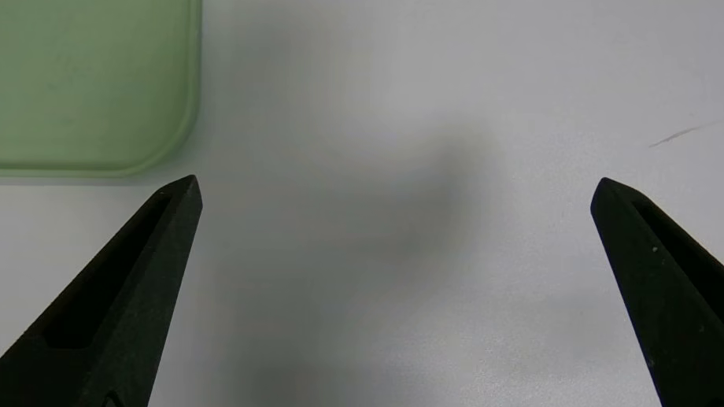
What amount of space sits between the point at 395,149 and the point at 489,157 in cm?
3.9

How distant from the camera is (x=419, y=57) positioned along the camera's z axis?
0.218m

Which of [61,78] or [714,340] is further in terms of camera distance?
[61,78]

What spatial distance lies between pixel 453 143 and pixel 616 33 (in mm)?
80

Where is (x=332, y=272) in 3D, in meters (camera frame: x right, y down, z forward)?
(-0.013, 0.030, 0.217)

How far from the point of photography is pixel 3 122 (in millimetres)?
228

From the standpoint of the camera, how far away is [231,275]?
21.9cm

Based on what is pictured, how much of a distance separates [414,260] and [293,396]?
3.07 inches

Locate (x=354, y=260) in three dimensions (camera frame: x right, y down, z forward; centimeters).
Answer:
(-0.3, 2.4, 21.6)

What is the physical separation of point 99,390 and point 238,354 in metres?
0.155

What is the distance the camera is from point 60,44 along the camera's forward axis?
0.746 ft

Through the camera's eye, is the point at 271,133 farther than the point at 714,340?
Yes

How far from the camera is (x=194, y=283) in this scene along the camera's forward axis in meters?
0.220

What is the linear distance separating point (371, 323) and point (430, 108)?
9.4cm

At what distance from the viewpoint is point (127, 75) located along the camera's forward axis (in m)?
0.225

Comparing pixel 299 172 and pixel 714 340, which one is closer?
pixel 714 340

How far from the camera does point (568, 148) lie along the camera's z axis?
0.698 feet

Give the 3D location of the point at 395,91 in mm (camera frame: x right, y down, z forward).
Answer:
(14, -47, 218)

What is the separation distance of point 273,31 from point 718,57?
18.5cm

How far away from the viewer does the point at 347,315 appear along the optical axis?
8.49 inches

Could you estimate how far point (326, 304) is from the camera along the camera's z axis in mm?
216
